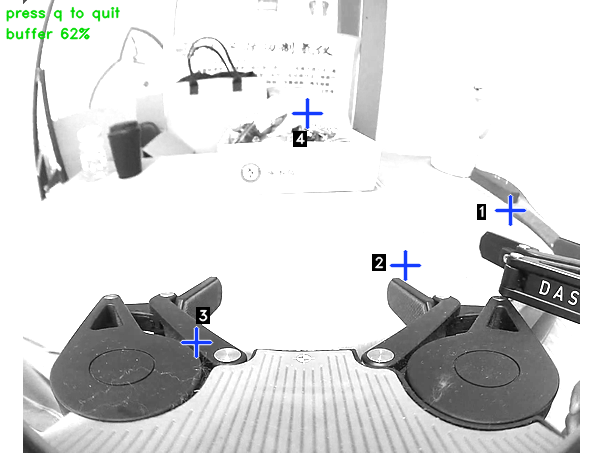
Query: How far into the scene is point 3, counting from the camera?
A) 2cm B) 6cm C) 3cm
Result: B
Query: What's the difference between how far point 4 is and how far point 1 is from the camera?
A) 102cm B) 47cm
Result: B
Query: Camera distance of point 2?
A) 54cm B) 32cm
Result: B
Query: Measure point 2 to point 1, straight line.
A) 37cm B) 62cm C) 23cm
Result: A
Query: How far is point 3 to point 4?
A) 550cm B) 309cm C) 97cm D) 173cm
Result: C
